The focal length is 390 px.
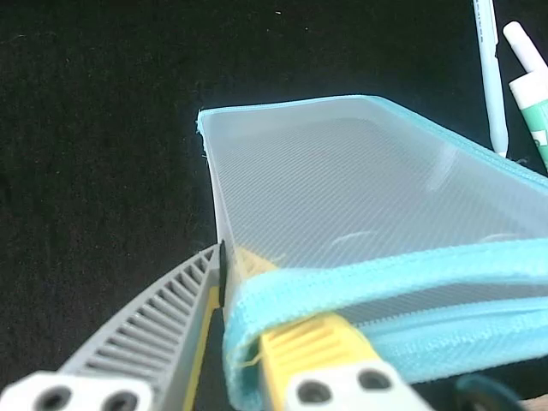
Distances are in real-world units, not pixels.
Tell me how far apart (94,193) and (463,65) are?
284mm

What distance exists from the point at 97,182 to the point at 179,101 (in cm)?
8.2

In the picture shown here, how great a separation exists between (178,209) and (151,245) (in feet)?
0.10

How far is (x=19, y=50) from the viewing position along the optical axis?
0.28 m

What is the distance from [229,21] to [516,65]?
216 mm

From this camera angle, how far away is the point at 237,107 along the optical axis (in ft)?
0.92

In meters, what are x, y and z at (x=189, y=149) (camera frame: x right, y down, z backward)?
(-0.053, -0.036, -0.278)

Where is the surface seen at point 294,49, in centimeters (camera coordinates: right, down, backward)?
(2.2, -11.1, -28.8)

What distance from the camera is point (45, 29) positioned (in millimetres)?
286

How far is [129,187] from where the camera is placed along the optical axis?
274mm

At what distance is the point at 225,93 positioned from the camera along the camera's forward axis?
28.3 cm

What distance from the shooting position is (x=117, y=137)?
0.28 m

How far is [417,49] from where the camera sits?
29.0 centimetres

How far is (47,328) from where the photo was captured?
26.8cm

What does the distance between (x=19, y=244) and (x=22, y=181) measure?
0.143ft

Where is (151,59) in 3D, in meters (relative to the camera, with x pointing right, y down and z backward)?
(-0.082, -0.102, -0.285)

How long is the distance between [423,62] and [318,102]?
86 mm

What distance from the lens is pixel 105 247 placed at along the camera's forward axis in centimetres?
27.1
